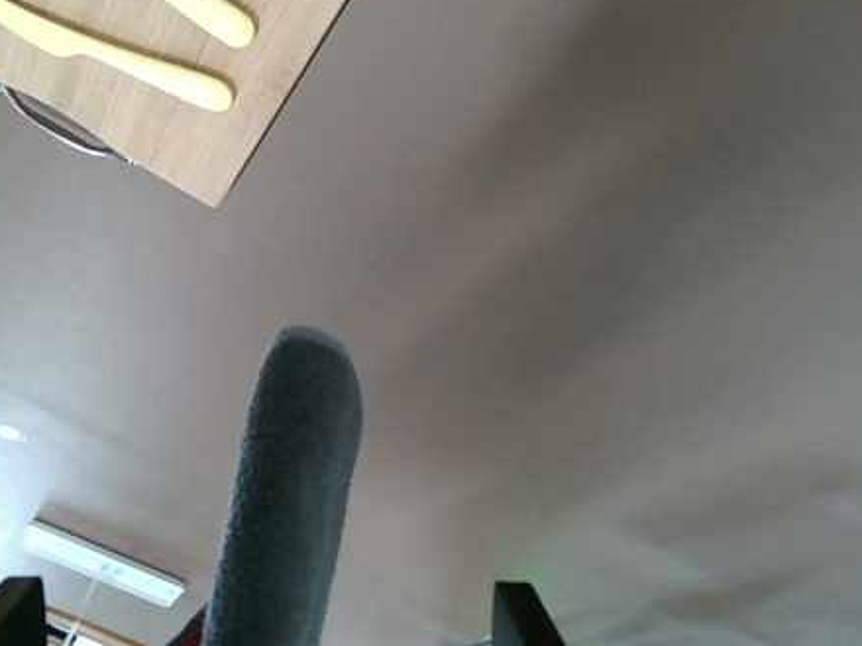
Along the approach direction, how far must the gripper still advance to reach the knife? 318 mm
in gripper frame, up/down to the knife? 193 mm up
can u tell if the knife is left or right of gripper left
